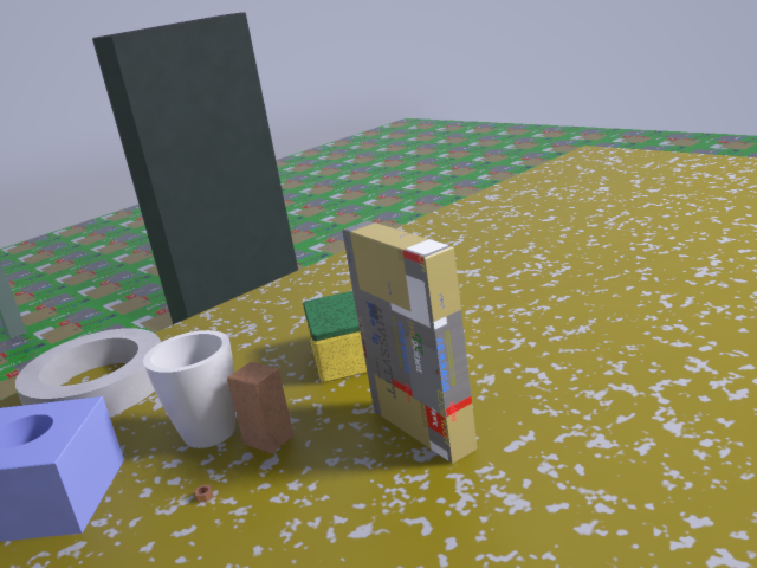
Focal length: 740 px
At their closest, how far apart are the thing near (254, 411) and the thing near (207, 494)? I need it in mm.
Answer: 44 millimetres.
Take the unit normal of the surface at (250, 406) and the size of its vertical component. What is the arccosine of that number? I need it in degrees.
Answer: 90°.
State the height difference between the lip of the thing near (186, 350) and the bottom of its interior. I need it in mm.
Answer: 61 millimetres.
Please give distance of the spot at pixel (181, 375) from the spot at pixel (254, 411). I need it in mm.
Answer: 50 millimetres.
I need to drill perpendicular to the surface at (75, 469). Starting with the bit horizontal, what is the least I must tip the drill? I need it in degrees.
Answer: 0°.
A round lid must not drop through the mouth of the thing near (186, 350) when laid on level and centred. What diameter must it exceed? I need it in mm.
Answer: 46 millimetres.
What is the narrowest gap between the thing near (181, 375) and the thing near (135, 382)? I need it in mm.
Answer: 63 millimetres.
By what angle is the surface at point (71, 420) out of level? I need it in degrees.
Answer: 0°.
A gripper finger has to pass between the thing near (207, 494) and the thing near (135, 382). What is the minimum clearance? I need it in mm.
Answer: 140 millimetres.
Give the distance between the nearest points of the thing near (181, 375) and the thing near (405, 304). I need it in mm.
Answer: 86 millimetres.
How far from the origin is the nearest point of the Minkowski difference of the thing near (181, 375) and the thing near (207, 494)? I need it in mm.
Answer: 46 millimetres.
